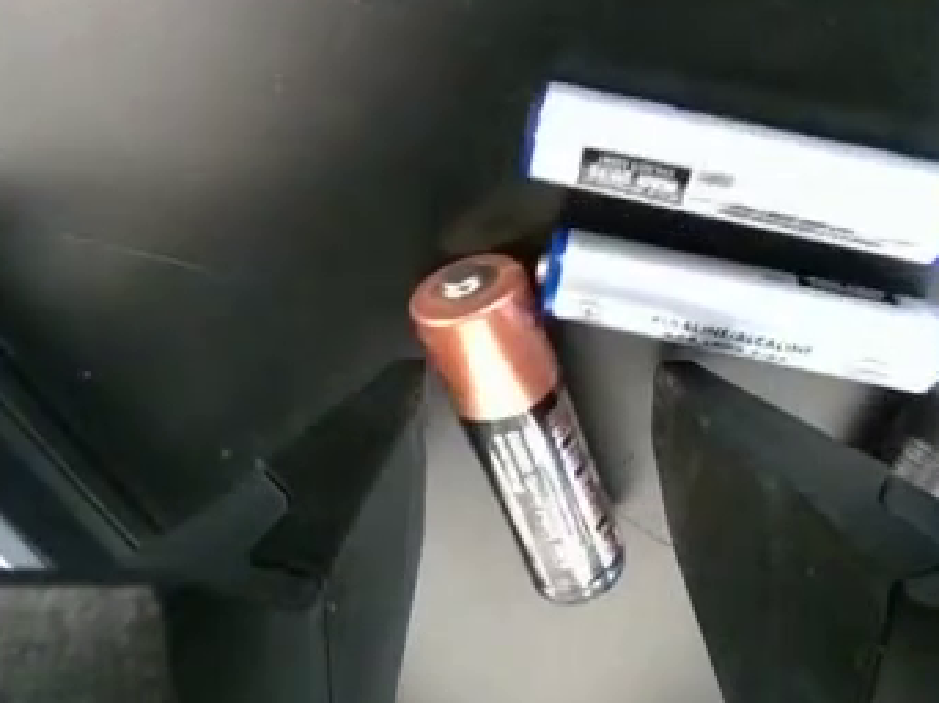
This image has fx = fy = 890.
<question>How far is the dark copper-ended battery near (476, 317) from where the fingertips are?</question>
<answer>Roughly 16 mm.</answer>
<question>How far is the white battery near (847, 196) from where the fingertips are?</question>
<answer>Roughly 43 mm.</answer>
